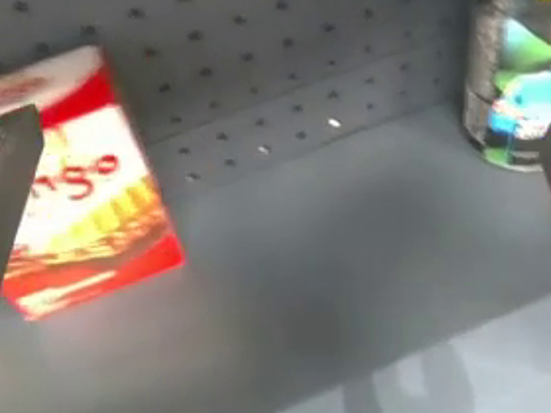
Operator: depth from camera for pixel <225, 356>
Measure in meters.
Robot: 0.35 m
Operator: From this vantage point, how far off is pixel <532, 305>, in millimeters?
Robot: 353 mm
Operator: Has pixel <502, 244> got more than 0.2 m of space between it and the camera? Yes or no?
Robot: yes
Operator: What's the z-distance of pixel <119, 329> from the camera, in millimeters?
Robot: 367 mm
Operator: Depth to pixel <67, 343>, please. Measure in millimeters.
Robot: 366 mm
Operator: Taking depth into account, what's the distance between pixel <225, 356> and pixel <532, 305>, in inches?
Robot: 7 in
